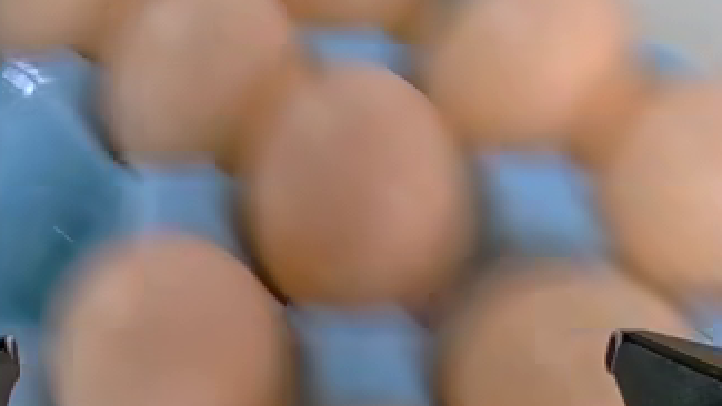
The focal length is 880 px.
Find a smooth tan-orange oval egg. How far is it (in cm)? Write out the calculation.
Location: (358, 194)
Opposite edges: (245, 185), (469, 185)
Apparent size = 469 - 245 = 224 px
Physical size ~ 4.4 cm
Depth = focal length * physical size / apparent size = 880 * 4.4 / 224 = 17.3 cm
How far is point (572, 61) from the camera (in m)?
0.18
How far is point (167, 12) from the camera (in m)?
0.19
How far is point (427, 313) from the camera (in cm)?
16.8
